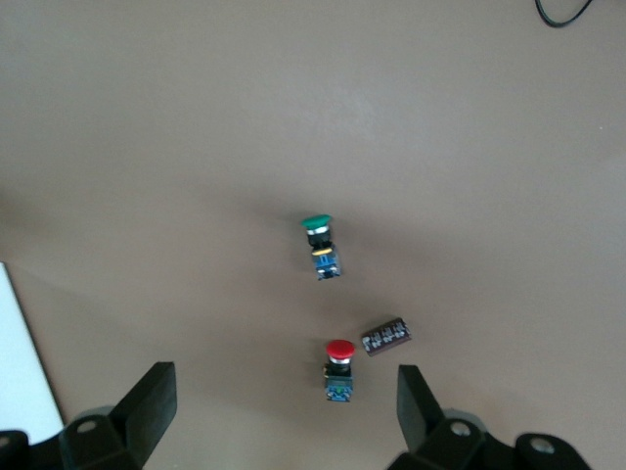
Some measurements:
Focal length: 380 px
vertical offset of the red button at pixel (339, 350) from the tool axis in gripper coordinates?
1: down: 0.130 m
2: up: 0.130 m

1: down: 0.130 m

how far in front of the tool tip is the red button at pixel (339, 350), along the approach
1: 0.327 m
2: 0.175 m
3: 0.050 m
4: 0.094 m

1: 0.327 m

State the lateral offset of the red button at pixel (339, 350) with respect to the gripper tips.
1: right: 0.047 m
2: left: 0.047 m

1: right: 0.047 m

